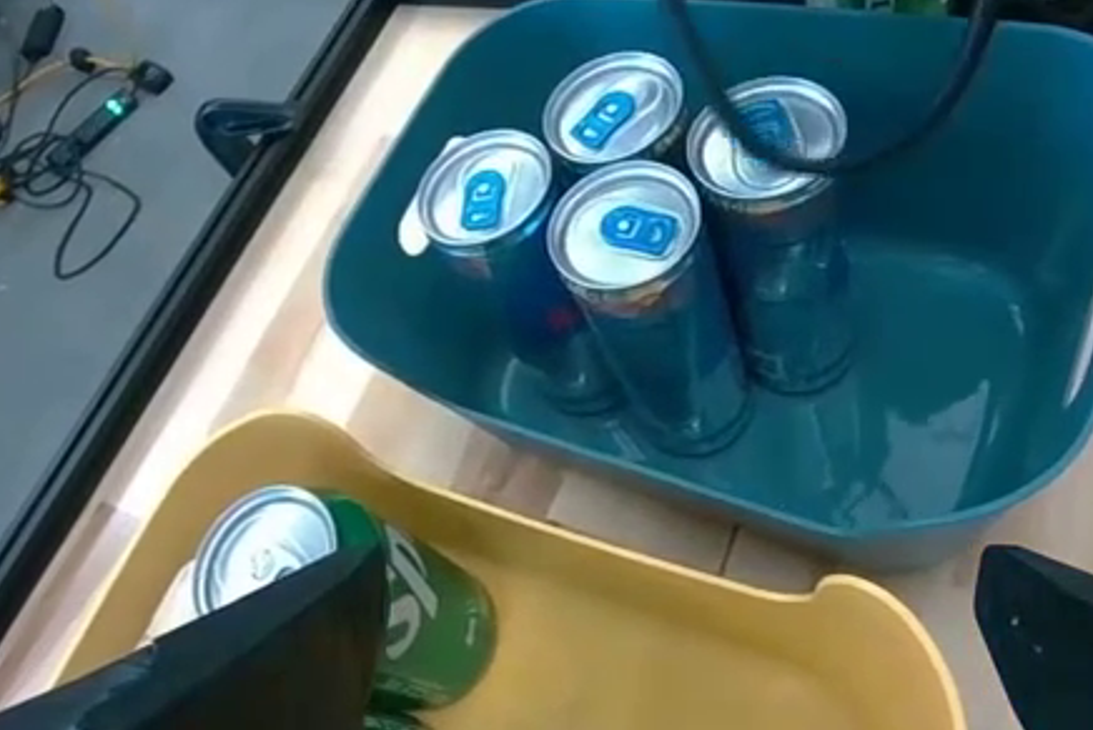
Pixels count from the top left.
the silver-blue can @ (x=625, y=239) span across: 4.8cm
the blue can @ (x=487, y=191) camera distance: 28.9cm
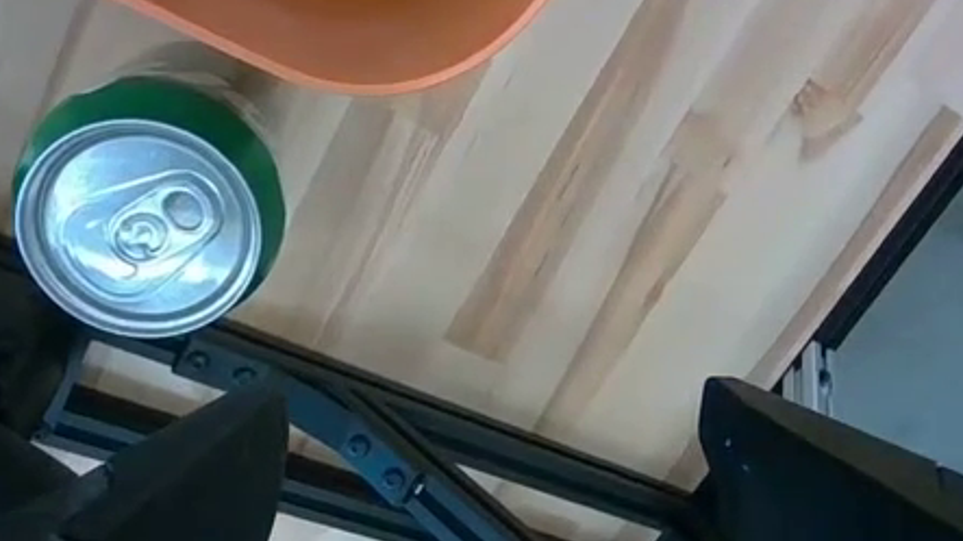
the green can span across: 6.3cm
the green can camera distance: 15.9cm
